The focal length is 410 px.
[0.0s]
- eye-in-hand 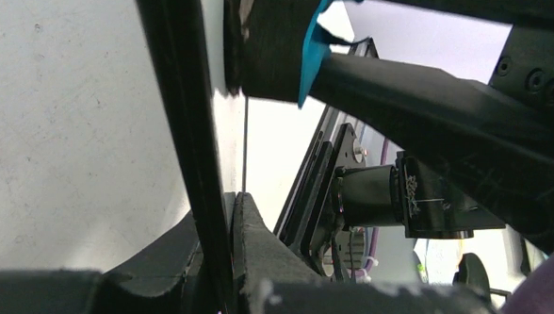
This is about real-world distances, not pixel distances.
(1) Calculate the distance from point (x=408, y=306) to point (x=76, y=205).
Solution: roughly 6.9in
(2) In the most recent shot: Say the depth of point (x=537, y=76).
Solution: roughly 4.6in
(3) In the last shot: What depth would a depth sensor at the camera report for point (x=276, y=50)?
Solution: roughly 3.3in
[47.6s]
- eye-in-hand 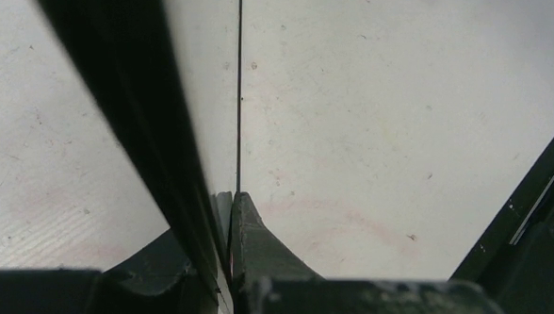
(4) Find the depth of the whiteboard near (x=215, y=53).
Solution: roughly 10.1in
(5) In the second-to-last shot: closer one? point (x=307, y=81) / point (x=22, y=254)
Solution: point (x=307, y=81)
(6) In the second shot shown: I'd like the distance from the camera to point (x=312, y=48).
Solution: roughly 11.8in
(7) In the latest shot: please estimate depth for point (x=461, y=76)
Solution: roughly 14.0in
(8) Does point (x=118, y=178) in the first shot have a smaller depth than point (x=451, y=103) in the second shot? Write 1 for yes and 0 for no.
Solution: 1
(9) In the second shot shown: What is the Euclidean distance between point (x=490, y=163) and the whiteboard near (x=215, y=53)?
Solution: roughly 9.2in
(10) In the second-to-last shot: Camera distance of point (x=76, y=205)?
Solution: roughly 6.9in
